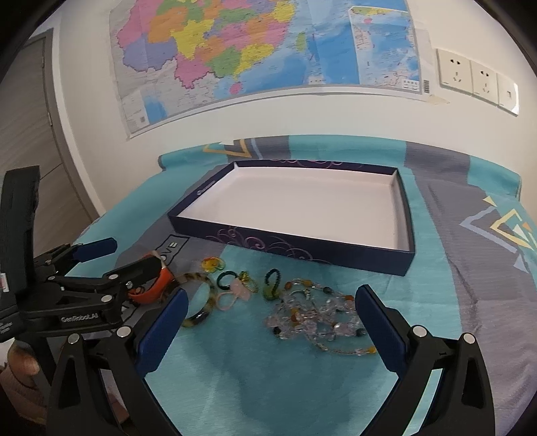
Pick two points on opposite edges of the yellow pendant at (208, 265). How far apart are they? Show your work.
True size ≈ 2.7 cm
Edges: (200, 265), (225, 265)
Apparent size = 225 - 200 = 25 px
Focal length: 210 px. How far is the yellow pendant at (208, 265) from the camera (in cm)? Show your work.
Distance = focal length × true size / apparent size = 210 × 2.7 / 25 = 22.7 cm
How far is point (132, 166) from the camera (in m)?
0.70
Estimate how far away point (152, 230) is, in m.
0.30
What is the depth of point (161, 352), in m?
0.07
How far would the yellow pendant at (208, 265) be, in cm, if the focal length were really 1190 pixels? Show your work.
Distance = focal length × true size / apparent size = 1190 × 2.7 / 25 = 128.5 cm
